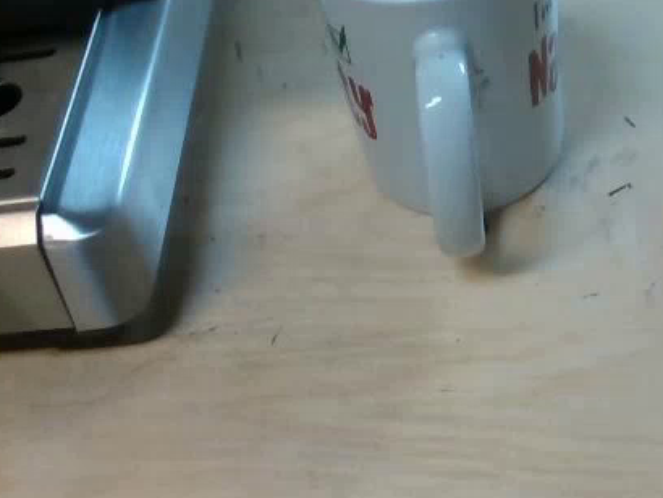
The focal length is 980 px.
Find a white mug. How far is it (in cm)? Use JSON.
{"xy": [448, 67], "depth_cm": 30.0}
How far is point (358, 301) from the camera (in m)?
0.361
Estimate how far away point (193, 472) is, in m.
0.328
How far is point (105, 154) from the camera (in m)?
0.341
